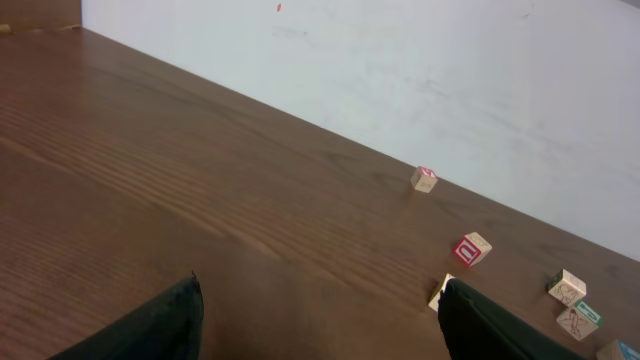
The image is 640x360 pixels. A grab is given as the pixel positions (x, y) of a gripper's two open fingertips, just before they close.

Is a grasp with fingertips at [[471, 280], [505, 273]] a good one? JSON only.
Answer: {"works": false, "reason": "misses"}

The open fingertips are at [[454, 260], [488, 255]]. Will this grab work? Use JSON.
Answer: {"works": true}

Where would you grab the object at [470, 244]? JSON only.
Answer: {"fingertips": [[451, 243], [480, 268]]}

